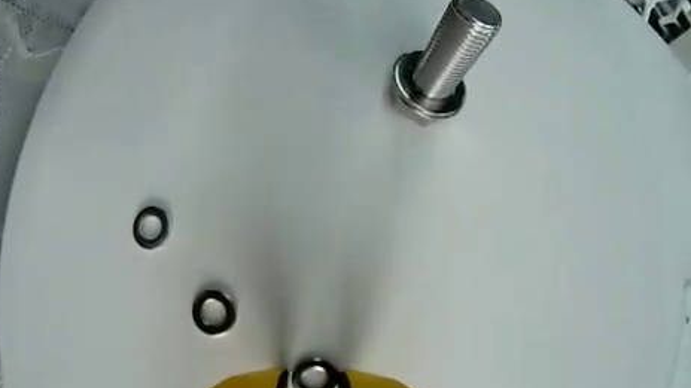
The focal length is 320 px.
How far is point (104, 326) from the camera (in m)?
0.123
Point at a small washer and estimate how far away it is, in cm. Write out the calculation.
Location: (213, 309)
Edge pixels: (197, 296), (229, 327)
Size in pixels = √((229 - 197)² + (327 - 296)²) = 45 px
Real size ≈ 1.8 cm
Depth = focal length × real size / size in pixels = 320 × 1.8 / 45 = 12.8 cm
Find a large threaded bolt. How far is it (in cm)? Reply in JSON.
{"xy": [428, 79], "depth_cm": 11.0}
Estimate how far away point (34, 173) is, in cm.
13.4
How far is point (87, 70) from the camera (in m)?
0.142
